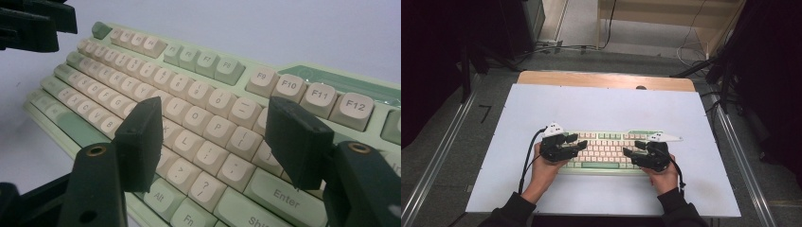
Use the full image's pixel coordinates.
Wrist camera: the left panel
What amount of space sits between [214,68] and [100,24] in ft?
0.548

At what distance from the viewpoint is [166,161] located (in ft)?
0.441

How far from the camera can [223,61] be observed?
15.7 centimetres

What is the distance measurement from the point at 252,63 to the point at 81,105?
0.506 ft

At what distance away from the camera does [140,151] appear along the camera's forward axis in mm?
72

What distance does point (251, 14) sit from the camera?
0.244m

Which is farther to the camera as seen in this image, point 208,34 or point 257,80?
point 208,34

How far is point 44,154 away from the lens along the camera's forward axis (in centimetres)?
20.5

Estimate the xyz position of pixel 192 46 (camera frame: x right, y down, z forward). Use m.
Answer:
(-0.007, -0.061, 0.189)

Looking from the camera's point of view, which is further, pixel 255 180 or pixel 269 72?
pixel 269 72

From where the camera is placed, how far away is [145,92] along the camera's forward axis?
172 millimetres

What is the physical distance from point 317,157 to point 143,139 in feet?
0.202

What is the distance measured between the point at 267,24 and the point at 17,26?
0.221 m

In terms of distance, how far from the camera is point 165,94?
0.164 meters

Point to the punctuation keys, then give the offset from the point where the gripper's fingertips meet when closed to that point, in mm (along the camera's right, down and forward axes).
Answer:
(208, 156), offset (-4, 20, 16)

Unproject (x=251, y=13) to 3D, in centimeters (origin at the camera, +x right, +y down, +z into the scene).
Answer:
(6.1, -12.0, 24.6)

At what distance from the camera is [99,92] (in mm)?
188
